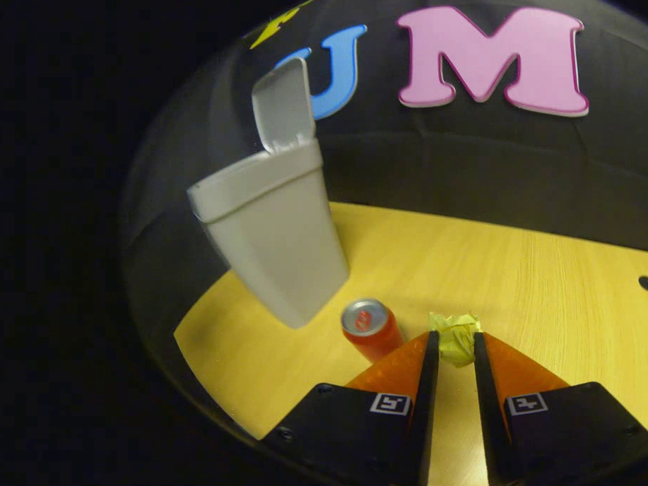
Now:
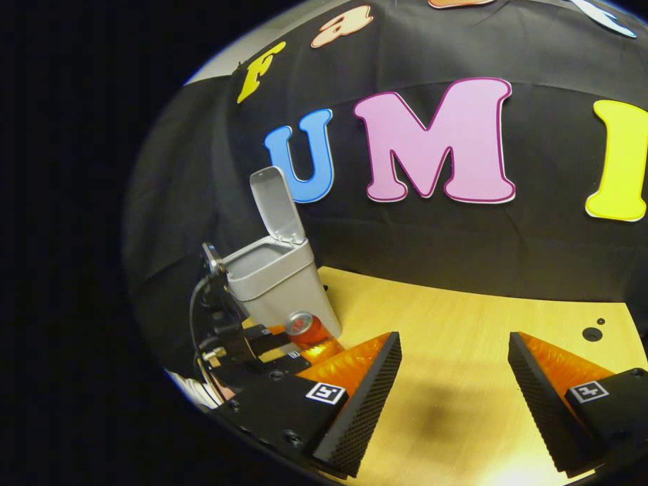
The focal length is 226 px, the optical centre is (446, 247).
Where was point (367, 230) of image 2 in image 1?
[392, 145]
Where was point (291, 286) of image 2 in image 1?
[281, 199]
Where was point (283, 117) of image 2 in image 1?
[303, 41]
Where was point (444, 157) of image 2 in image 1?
[509, 63]
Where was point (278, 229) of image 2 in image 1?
[276, 138]
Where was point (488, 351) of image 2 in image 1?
[547, 296]
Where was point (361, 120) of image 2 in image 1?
[404, 29]
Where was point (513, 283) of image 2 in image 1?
[566, 218]
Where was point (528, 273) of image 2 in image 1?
[585, 206]
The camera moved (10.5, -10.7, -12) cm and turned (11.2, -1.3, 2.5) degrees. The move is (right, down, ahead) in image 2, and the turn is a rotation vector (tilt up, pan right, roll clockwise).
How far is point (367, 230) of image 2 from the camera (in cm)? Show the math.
Match in image 1: (392, 145)
Lens distortion: too large to triangulate
Estimated depth: about 61.3 cm
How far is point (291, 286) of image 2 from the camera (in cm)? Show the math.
Match in image 1: (281, 199)
Lens distortion: too large to triangulate
Estimated depth: about 37.5 cm
